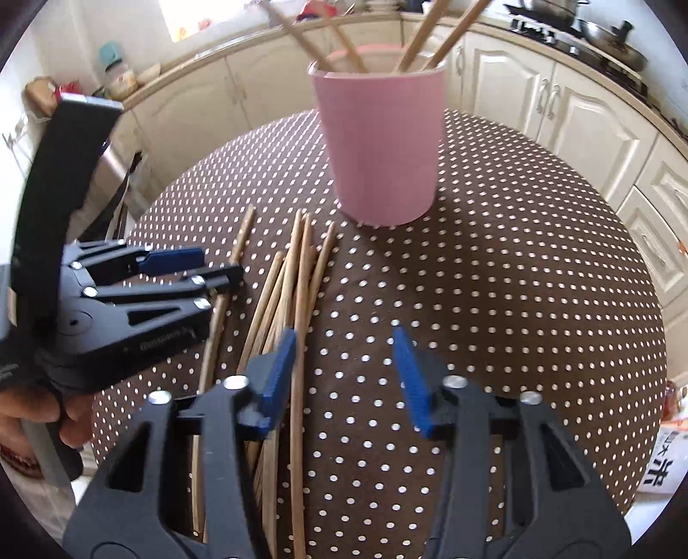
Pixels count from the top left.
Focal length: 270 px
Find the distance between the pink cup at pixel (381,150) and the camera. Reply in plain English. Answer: That's 143 millimetres.
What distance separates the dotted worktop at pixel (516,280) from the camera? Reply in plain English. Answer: 157 millimetres.
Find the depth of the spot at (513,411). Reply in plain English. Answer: The spot at (513,411) sits about 65 millimetres away.
